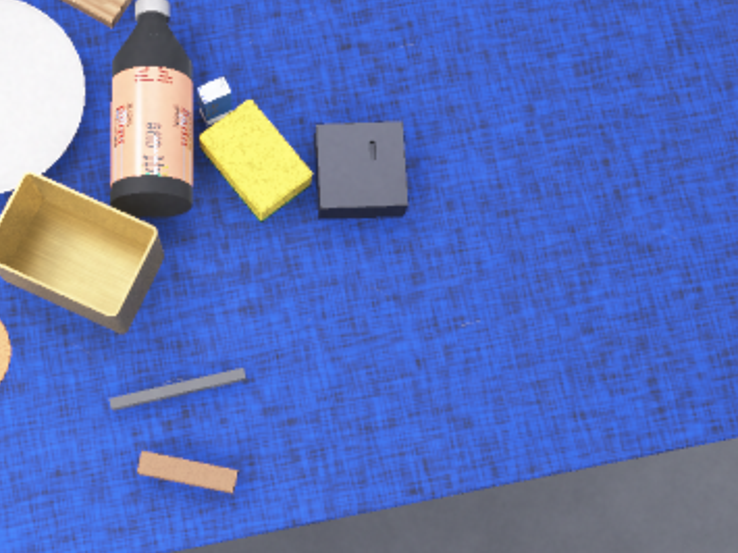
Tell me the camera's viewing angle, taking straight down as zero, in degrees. 15
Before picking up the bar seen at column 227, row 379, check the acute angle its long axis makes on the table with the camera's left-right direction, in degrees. 14
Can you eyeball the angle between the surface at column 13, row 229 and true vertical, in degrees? 1
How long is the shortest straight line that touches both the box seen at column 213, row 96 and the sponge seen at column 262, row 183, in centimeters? 0.7
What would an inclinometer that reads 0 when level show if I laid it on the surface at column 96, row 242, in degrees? 0
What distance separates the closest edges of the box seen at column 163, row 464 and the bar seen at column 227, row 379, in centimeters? 4.0
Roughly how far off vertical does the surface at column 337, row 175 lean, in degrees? 90
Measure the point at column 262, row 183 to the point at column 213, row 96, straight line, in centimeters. 8.4
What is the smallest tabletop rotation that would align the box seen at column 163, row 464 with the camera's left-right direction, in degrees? 10
